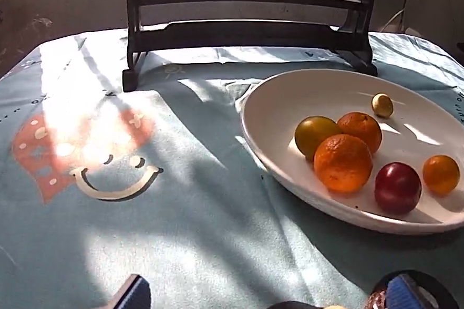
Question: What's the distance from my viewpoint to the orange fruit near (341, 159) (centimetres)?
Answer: Roughly 23.4 cm

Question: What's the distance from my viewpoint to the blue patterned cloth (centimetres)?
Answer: Roughly 18.1 cm

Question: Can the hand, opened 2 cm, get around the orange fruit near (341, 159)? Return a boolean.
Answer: False

